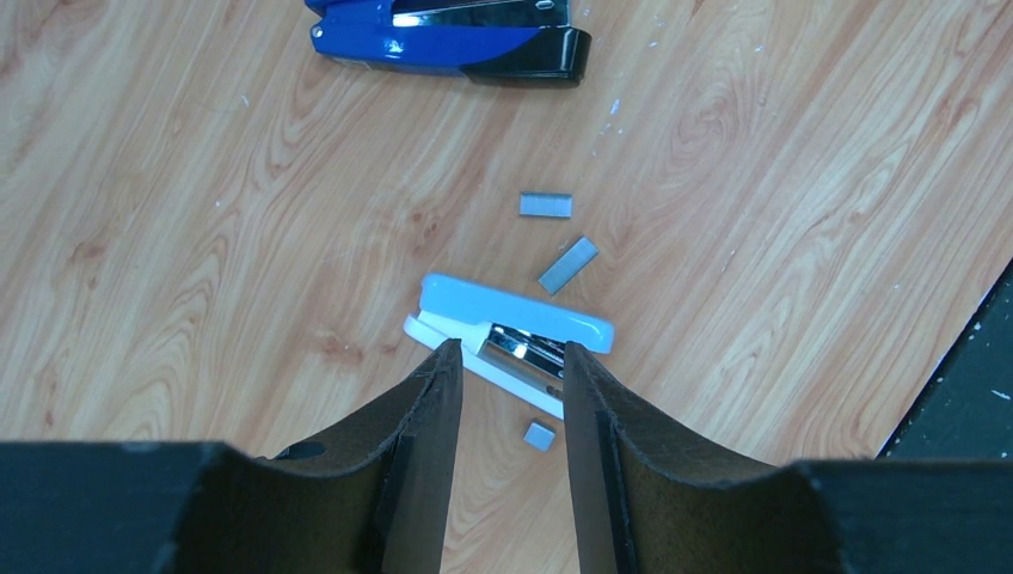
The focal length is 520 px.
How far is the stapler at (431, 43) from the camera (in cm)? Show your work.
Real span ≈ 14.6 cm
Endpoints: (313, 43), (589, 43)
Span in the image = 589 − 313 = 276 px
Depth = focal length × real span / span in the image = 520 × 14.6 / 276 = 27.5 cm
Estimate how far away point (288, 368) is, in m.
0.312
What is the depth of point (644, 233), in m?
0.280
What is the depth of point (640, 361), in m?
0.283
